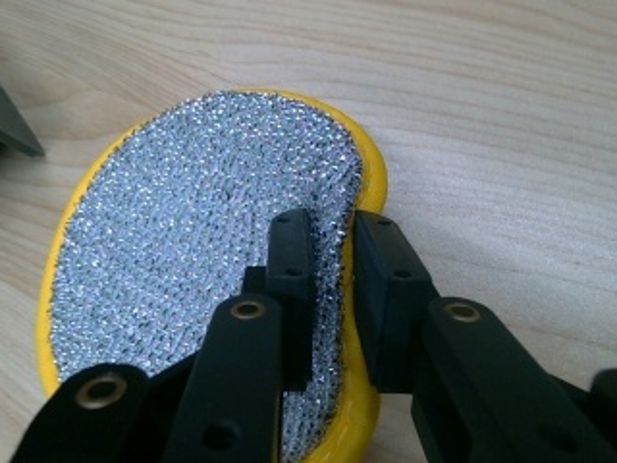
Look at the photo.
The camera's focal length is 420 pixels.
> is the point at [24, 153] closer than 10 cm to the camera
No.
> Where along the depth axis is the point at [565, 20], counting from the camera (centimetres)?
14.4 cm.
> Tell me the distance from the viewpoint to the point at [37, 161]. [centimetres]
17.0 cm.
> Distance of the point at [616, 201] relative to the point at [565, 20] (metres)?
0.066 m.
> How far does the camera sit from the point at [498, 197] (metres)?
0.133 m.
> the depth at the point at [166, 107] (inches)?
6.5 in.
